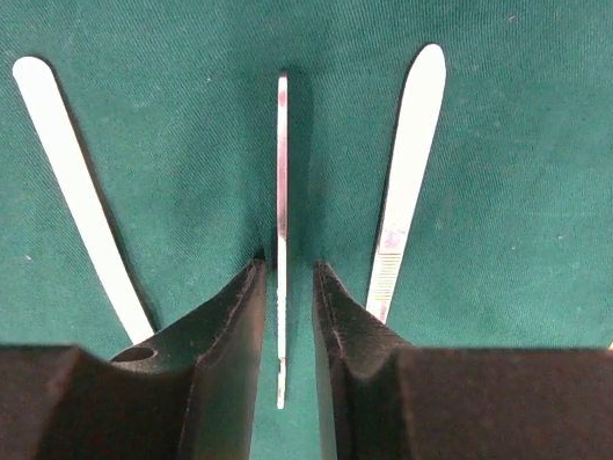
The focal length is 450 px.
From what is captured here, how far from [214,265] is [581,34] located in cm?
12.5

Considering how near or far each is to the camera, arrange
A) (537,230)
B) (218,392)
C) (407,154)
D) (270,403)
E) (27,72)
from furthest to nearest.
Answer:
(270,403) → (537,230) → (407,154) → (27,72) → (218,392)

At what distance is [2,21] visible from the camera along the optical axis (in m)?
0.10

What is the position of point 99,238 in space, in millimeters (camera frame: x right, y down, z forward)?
(-63, 2, 136)

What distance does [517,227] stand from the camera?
0.497 ft

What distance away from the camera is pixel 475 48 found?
0.12 metres

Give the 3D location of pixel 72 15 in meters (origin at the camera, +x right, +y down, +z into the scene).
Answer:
(-0.054, -0.050, 0.102)

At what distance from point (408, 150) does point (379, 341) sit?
6.6 cm

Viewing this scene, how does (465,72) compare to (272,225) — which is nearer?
(465,72)

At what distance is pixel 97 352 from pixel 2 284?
0.131 ft

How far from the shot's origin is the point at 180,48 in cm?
10.9

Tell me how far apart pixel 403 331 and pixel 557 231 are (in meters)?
0.07

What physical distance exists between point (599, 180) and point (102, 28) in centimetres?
15.2

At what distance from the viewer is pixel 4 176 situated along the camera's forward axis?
12.2 centimetres

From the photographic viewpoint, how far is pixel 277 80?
0.381 ft

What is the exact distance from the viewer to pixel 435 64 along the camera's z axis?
0.12 m

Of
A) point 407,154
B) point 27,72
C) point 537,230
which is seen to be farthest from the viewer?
point 537,230

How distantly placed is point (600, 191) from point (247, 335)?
122mm

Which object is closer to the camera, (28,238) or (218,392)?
(218,392)

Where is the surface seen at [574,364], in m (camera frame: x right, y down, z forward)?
(0.020, 0.010, 0.034)

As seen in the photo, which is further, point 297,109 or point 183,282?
point 183,282

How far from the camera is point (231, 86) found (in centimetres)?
11.6

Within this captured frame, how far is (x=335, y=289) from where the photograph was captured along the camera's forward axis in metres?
0.12
